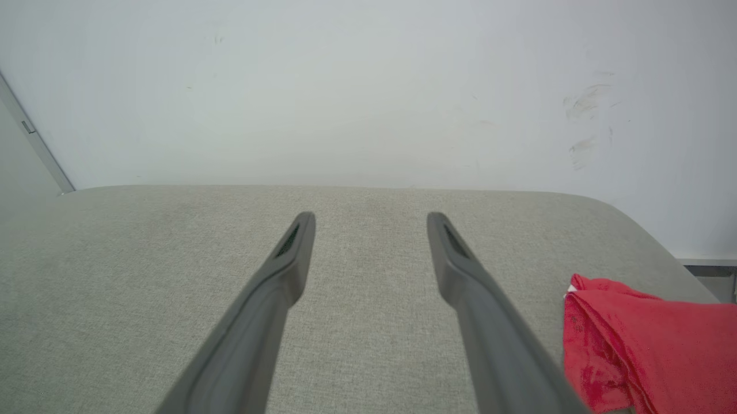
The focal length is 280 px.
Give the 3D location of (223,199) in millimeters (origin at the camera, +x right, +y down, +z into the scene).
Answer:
(-252, -9, 492)

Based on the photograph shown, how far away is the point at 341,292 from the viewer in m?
0.29

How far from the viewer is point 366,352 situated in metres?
0.24

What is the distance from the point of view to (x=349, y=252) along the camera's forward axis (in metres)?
0.35

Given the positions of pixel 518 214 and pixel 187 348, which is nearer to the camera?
pixel 187 348

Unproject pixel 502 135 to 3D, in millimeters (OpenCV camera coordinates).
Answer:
(293, -147, 602)

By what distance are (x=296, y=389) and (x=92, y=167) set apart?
38.62 inches

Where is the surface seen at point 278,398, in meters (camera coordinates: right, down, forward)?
(-0.068, 0.152, 0.215)

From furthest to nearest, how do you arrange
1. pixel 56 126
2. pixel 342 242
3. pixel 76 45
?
pixel 56 126 → pixel 76 45 → pixel 342 242

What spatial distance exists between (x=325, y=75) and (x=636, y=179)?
2.386ft

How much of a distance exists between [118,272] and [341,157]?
1.519 ft

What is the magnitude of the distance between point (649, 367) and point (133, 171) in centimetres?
107.1

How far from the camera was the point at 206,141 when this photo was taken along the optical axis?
699mm

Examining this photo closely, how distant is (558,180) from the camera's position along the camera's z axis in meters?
0.64

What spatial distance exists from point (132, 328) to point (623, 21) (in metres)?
0.85

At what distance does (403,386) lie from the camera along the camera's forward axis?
0.720ft

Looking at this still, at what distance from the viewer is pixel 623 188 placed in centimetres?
62.5

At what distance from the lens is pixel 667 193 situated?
2.024 feet

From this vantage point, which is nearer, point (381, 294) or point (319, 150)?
point (381, 294)

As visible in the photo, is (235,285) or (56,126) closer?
(235,285)

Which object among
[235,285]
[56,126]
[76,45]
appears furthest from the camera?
[56,126]

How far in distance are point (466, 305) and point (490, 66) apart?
1.930 ft

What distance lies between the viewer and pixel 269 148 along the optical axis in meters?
0.69
